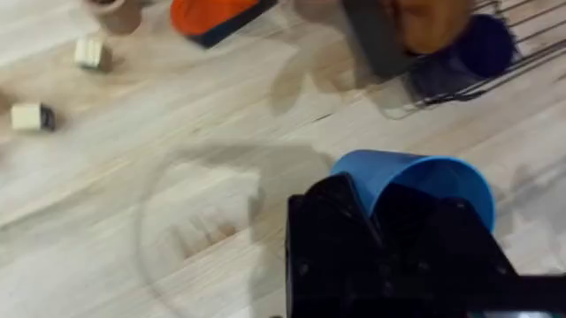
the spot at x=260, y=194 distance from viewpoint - 17.3 inches
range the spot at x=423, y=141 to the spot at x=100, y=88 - 18.0 inches
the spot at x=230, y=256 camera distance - 16.7 inches
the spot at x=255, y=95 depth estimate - 17.7 inches
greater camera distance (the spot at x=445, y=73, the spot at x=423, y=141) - the spot at x=423, y=141
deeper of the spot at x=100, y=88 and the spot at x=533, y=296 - the spot at x=100, y=88
